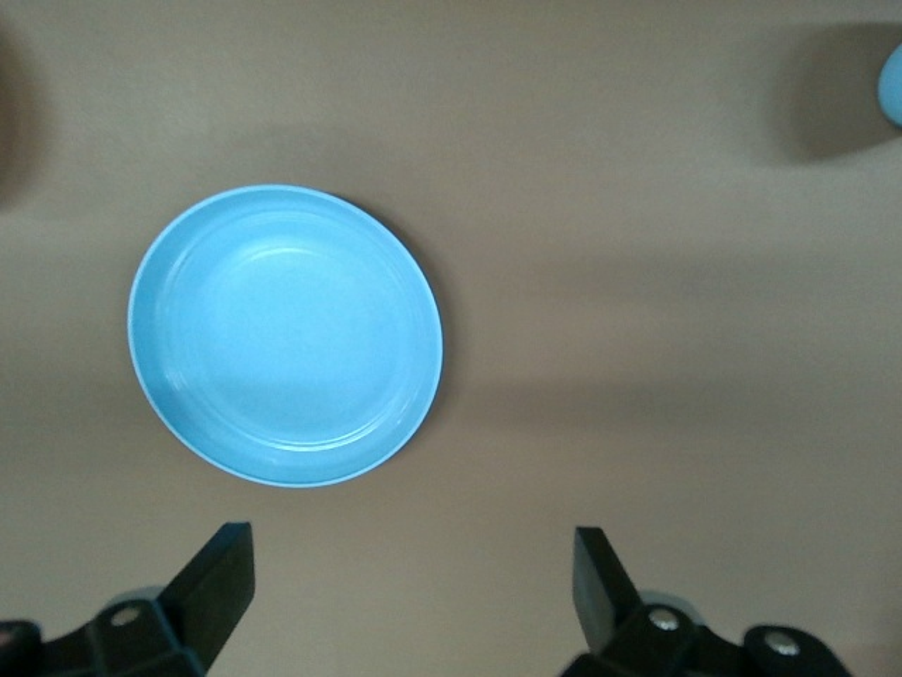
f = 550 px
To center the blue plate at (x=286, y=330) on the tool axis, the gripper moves 9.8 cm to the left and 4.3 cm up.
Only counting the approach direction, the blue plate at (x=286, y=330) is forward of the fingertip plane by 20.4 cm.
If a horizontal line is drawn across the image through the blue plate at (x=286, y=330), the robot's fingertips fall below it.
